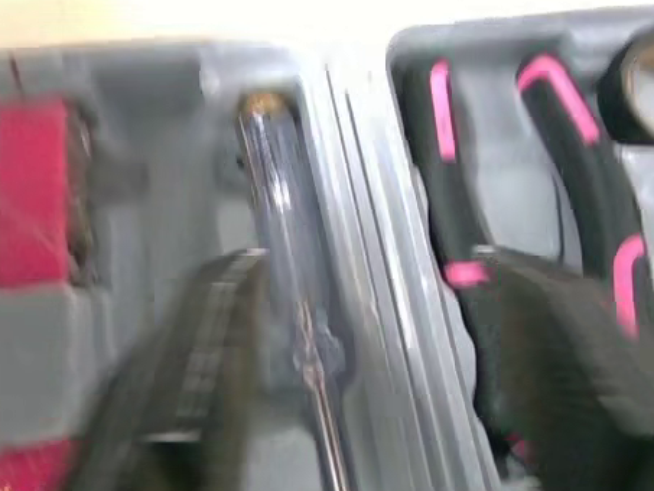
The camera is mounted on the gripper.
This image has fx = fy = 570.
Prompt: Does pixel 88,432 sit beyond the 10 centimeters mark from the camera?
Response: Nope

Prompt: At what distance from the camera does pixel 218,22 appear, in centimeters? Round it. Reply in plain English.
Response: The depth of pixel 218,22 is 16 centimeters.

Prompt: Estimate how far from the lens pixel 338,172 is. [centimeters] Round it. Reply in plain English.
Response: The estimated depth of pixel 338,172 from the camera is 13 centimeters.

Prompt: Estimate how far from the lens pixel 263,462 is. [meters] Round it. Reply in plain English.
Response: In camera coordinates, pixel 263,462 has a depth of 0.12 meters.

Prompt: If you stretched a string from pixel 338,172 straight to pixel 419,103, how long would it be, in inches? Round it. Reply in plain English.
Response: Pixel 338,172 and pixel 419,103 are 1 inch apart.

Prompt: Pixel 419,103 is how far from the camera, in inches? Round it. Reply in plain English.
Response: The camera is separated from pixel 419,103 by 6 inches.

